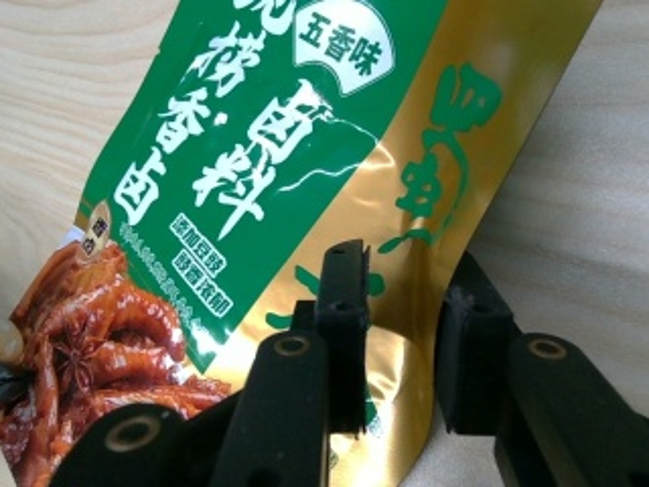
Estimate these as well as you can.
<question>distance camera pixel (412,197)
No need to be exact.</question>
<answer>10 cm</answer>
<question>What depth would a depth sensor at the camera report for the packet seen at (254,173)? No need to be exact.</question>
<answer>13 cm</answer>
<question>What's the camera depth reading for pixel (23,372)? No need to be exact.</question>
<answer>18 cm</answer>
